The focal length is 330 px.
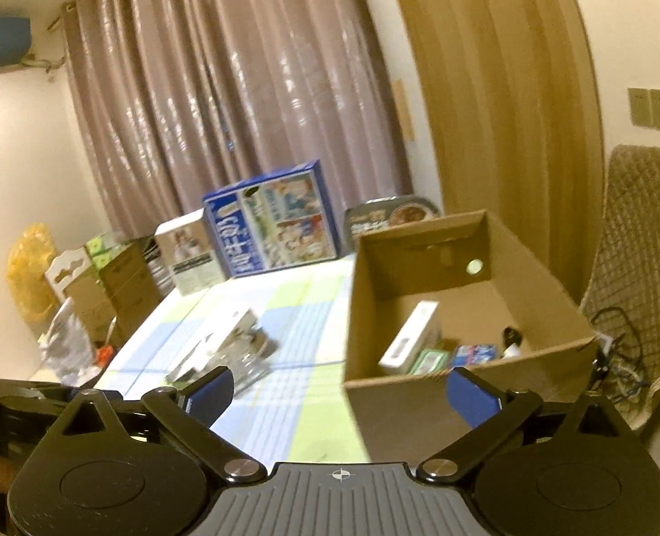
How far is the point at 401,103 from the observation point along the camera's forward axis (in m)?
1.055

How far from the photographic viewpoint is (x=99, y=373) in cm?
100.5

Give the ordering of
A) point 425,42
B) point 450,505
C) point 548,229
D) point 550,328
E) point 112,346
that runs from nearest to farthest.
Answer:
point 450,505
point 550,328
point 425,42
point 548,229
point 112,346

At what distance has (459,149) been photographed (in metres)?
0.737

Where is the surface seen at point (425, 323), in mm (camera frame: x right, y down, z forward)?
(112, 64, 382)

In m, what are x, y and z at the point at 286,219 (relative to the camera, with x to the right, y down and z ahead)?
(-0.098, -0.110, 0.754)

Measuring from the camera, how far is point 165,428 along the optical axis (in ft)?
0.221

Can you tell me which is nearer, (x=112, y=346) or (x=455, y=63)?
(x=455, y=63)

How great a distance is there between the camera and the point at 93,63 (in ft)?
4.518

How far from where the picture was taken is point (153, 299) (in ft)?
4.759

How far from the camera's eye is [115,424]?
0.061 m

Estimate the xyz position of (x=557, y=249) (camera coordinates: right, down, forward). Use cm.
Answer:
(64.7, -6.4, 80.6)

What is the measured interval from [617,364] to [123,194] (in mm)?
2410

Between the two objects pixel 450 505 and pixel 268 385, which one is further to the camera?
pixel 268 385

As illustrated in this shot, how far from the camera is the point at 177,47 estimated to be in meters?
1.346

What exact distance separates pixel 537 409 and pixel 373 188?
1.607 m

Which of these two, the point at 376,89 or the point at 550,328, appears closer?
the point at 550,328

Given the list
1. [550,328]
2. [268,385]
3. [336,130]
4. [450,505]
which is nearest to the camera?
[450,505]

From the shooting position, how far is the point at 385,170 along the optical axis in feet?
5.112

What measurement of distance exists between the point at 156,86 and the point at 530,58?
5.611 ft

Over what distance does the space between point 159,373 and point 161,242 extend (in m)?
0.358

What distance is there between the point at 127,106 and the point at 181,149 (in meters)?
0.465

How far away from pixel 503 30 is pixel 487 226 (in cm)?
53.6
